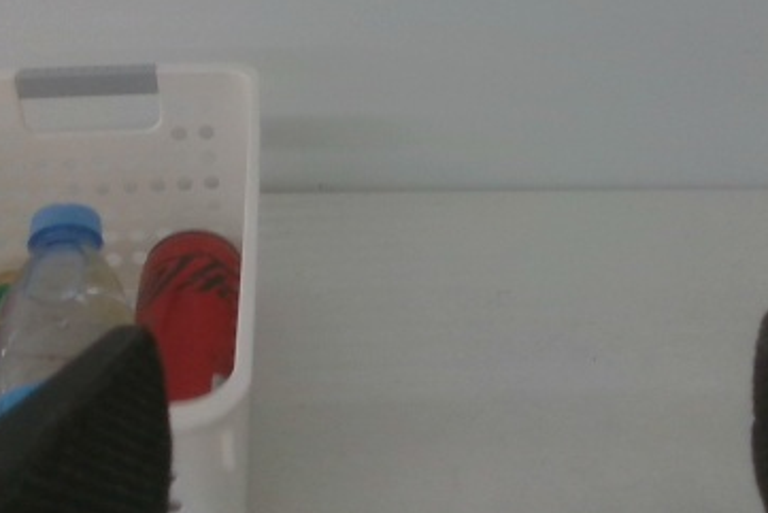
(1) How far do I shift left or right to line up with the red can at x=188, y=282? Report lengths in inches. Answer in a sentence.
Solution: To be in line with the red can at x=188, y=282, the fingertips should slide 5.0 in to the left.
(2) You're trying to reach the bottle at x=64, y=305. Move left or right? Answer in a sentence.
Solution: With respect to the fingers, the bottle at x=64, y=305 is located on the left.
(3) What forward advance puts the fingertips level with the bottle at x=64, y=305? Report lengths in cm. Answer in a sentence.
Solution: The remaining forward travel before the fingers are even with the bottle at x=64, y=305 is 26.1 cm.
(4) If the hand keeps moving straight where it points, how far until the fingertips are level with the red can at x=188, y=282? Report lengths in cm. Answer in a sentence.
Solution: Along the tool axis, the red can at x=188, y=282 sits beyond the tool tip by 33.2 cm.
